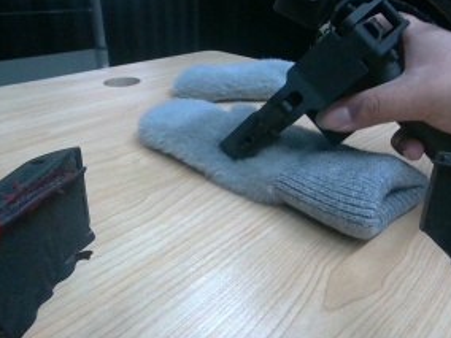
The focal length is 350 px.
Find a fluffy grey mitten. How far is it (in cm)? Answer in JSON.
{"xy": [354, 186], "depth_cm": 18.7}
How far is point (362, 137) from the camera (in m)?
0.325
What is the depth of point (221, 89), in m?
0.394
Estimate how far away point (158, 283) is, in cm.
16.7
